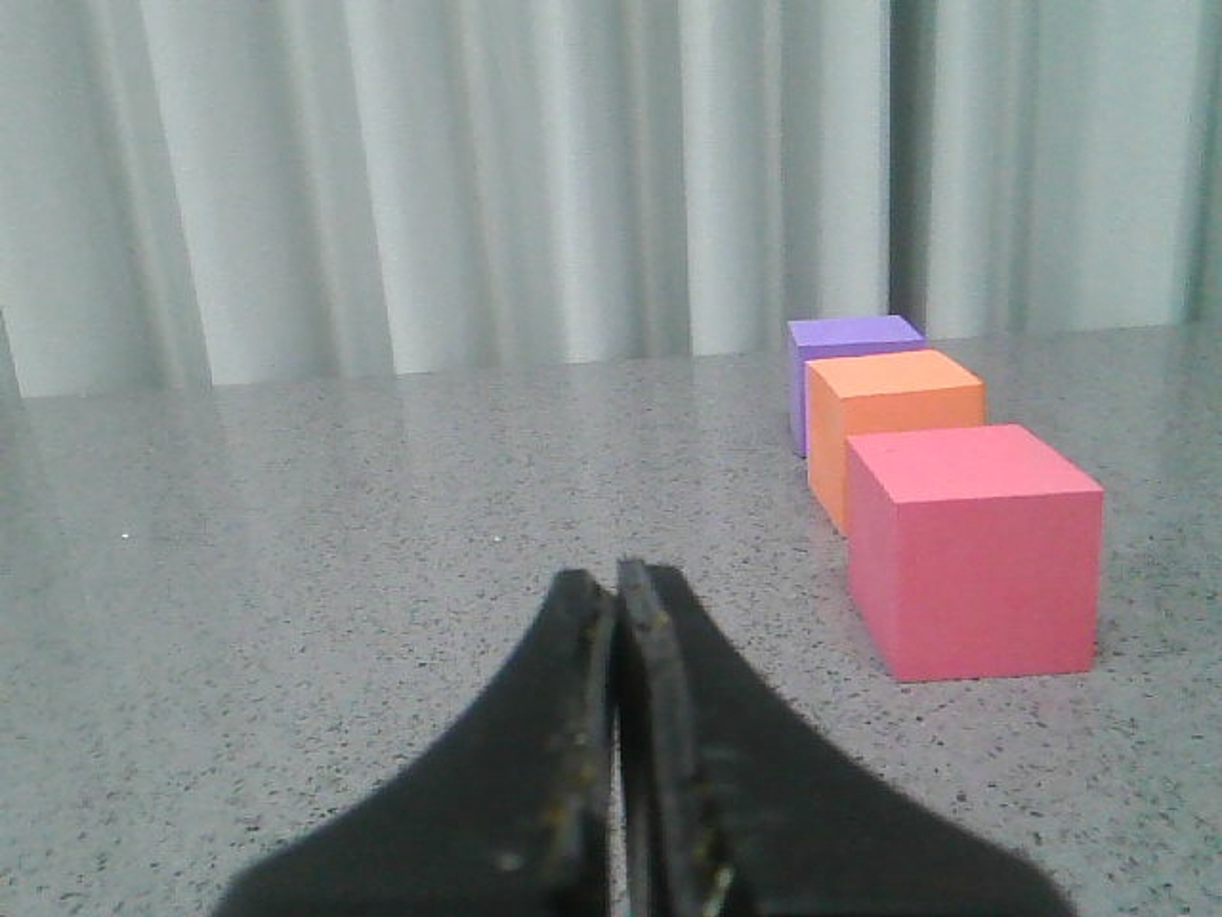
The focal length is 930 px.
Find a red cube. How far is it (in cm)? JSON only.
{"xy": [978, 524], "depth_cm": 27.6}
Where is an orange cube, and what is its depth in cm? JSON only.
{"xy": [913, 390], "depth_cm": 37.4}
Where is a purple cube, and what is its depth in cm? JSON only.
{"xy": [816, 339], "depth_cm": 47.9}
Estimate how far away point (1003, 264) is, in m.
0.709
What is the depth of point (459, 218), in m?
0.717
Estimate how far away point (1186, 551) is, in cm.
35.8
